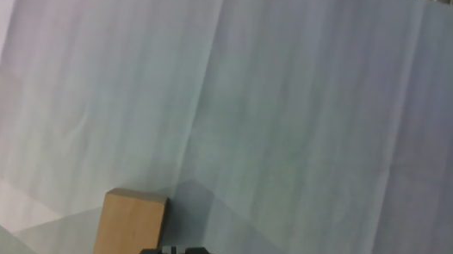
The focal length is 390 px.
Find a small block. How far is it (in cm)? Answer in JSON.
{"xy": [133, 210], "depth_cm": 36.9}
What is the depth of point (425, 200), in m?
0.44
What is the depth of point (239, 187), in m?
0.43
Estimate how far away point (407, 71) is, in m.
0.44
